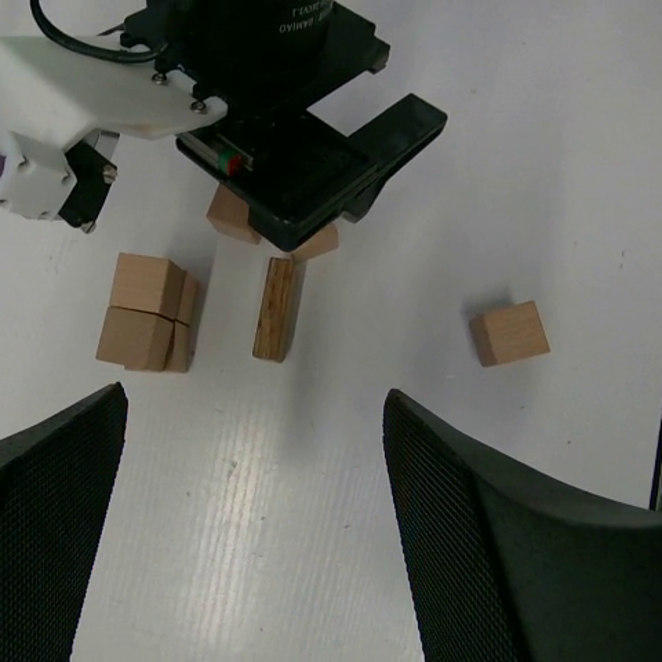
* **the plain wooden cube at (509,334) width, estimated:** 1.4 in
